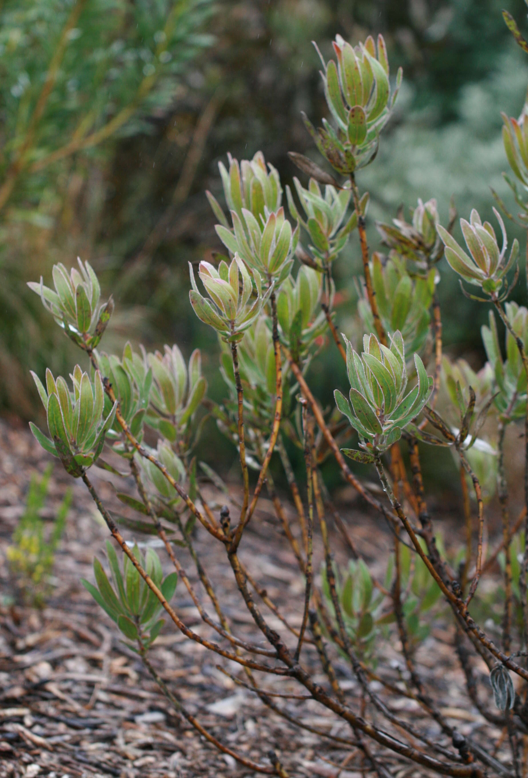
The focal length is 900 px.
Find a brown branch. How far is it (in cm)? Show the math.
Position in the image: (273, 429)
Endpoints: (233, 551), (273, 292)
Size in the image = sqrt((273 - 233)**2 + (551 - 292)**2) = 262 px
Actual size ~ 18.9 cm
Distance = focal length * actual size / size in the image = 900 * 18.9 / 262 = 64.9 cm
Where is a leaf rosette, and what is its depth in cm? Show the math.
Position in the image: (355, 103)
Endpoints: (342, 173), (369, 37)
Size in the image = sqrt((369 - 342)**2 + (173 - 37)**2) = 139 px
Actual size ~ 10.6 cm
Distance = focal length * actual size / size in the image = 900 * 10.6 / 139 = 68.6 cm
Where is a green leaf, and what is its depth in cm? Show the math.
Position in the image: (85, 410)
Endpoints: (80, 444), (87, 373)
Size in the image = sqrt((87 - 80)**2 + (444 - 373)**2) = 71 px
Actual size ~ 4.9 cm
Distance = focal length * actual size / size in the image = 900 * 4.9 / 71 = 62.1 cm
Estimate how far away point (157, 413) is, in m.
0.782
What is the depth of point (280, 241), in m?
0.641
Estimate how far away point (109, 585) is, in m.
0.720
